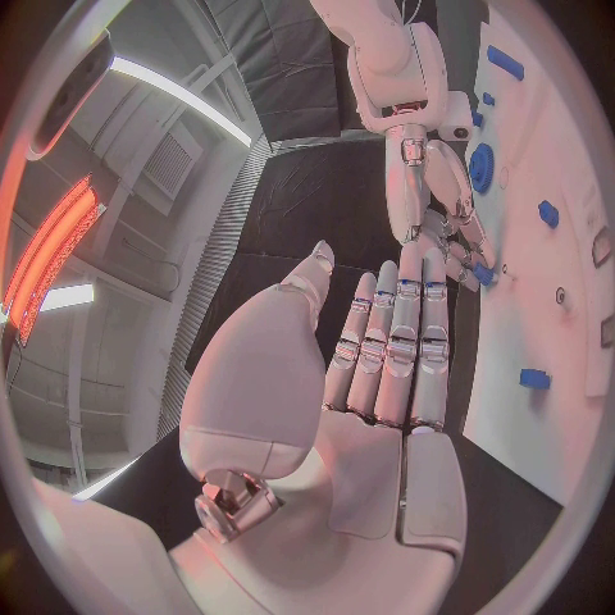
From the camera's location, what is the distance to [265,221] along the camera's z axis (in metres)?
1.071

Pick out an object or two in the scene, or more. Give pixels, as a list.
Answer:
- red glowing heater panel (51, 242)

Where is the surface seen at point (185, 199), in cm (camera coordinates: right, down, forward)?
(-145.7, -102.5, 156.9)

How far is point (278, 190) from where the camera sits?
3.592ft

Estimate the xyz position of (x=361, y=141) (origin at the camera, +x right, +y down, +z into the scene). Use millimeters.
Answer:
(335, -880, 917)

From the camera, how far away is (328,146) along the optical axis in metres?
1.018

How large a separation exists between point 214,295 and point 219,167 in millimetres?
1438

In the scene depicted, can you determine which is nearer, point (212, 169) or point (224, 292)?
point (224, 292)

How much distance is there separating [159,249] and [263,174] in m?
1.345

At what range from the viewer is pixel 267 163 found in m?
1.255

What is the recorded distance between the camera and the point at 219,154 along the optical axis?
5.612 feet

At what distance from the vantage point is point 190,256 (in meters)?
1.417

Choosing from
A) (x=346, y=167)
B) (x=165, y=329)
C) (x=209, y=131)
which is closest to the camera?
(x=346, y=167)

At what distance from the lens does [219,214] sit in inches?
55.70

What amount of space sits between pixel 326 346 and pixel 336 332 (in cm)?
6.4

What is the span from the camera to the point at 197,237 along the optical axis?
1.442 meters

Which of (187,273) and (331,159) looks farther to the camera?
(187,273)

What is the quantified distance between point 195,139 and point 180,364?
2112 millimetres
